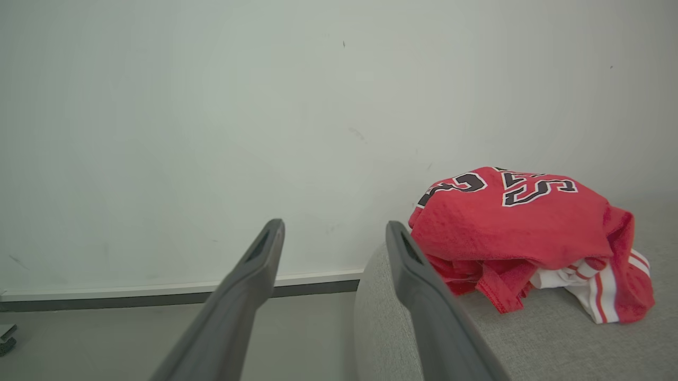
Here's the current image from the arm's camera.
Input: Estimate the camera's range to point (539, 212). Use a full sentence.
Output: In this image, the depth of point (539, 212) is roughly 20.4 cm.
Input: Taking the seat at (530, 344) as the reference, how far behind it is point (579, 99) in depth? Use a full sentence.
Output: Subtracting the depth of the seat at (530, 344) from that of point (579, 99) gives 31.6 cm.
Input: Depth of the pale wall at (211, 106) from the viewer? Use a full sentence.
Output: The pale wall at (211, 106) has a depth from the camera of 48.7 cm.
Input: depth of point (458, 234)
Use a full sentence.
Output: Relative to the camera, point (458, 234) sits at a depth of 22.2 cm.
